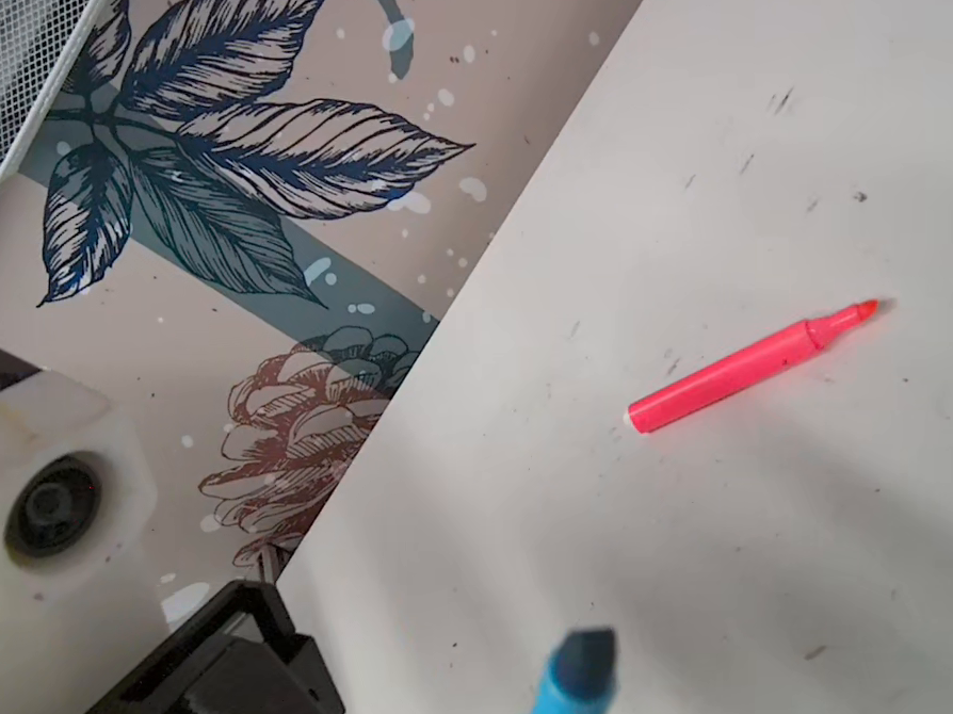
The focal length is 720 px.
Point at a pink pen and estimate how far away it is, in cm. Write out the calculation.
Position in the image: (749, 367)
Endpoints: (630, 422), (884, 303)
Size in the image = √((884 − 630)² + (422 − 303)²) = 280 px
Physical size ≈ 12.0 cm
Depth = focal length × physical size ÷ size in the image = 720 × 12.0 ÷ 280 = 30.9 cm
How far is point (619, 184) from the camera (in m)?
0.489
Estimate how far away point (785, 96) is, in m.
0.393
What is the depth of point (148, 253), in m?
0.591
